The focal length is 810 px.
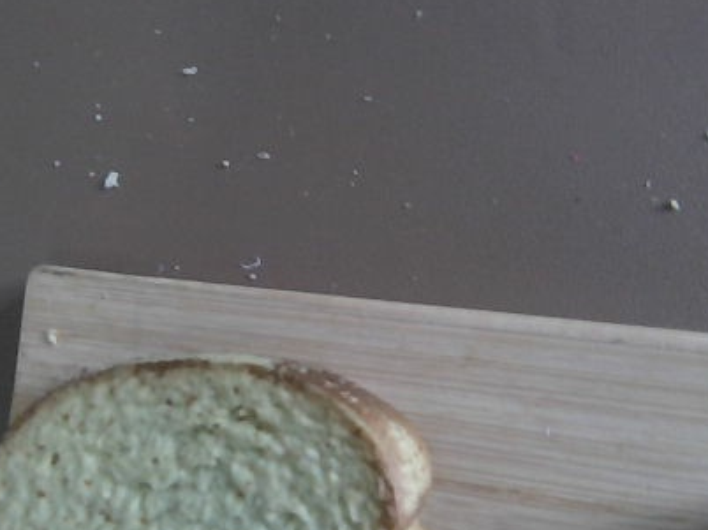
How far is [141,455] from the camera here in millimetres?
148

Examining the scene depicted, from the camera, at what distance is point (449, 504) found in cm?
18.0

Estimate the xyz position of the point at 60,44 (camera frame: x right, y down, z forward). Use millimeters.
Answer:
(-84, -63, 233)

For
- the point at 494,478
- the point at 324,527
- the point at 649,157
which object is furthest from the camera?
the point at 649,157

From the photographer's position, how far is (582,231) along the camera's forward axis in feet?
0.662

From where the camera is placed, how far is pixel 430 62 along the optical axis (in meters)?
0.214

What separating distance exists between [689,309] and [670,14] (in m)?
0.072

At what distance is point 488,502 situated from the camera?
0.588 feet

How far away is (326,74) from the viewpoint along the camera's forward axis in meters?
0.218

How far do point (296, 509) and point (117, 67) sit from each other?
0.146 m

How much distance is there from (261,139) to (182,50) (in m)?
0.035

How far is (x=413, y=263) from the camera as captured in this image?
20.8 cm

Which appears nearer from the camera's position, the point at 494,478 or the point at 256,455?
the point at 256,455

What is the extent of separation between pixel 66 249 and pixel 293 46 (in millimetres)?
84

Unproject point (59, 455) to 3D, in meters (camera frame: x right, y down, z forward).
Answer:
(-0.057, 0.037, 0.154)

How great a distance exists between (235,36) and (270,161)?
1.45 inches

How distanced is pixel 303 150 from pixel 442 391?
75mm

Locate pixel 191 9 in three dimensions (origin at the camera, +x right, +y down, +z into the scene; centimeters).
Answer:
(-4.5, -7.1, 22.7)

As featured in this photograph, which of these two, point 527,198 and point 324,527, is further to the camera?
point 527,198

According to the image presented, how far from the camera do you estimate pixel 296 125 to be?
21.8cm

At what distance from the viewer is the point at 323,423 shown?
0.140 meters

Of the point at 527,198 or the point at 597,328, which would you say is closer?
the point at 597,328

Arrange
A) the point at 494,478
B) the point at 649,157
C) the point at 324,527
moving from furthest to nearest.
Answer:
the point at 649,157, the point at 494,478, the point at 324,527
